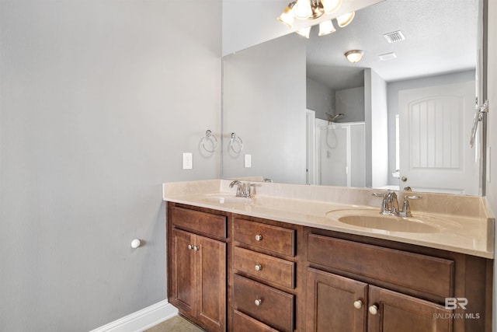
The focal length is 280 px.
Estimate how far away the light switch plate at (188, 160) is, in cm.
214.6
